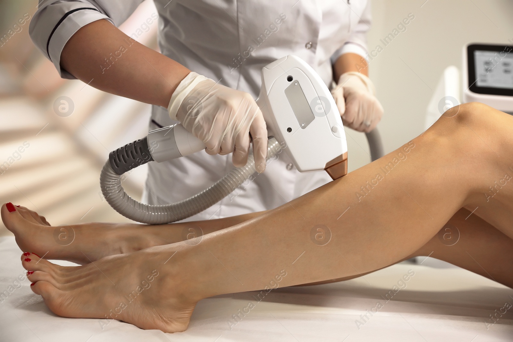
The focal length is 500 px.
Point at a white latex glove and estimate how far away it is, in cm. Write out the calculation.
Position in the image: (221, 119)
Edges: (178, 86), (266, 154)
Size in pixels = √((266 − 178)² + (154 − 86)²) = 111 px
Actual size ≈ 14.5 cm
Depth = focal length × actual size / size in pixels = 500 × 14.5 / 111 = 65.3 cm
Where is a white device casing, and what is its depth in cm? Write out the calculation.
Position in the image: (278, 121)
Edges: (147, 138), (338, 115)
Size in pixels = √((338 − 147)² + (138 − 115)²) = 192 px
Actual size ≈ 23.9 cm
Depth = focal length × actual size / size in pixels = 500 × 23.9 / 192 = 62.2 cm
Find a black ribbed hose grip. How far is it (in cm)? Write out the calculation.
Position in the image: (130, 156)
Edges: (110, 165), (147, 147)
Size in pixels = √((147 − 110)² + (165 − 147)²) = 41 px
Actual size ≈ 5.6 cm
Depth = focal length × actual size / size in pixels = 500 × 5.6 / 41 = 68.3 cm
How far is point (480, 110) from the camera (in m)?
0.63
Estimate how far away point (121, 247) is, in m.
0.77
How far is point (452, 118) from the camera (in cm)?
63.8
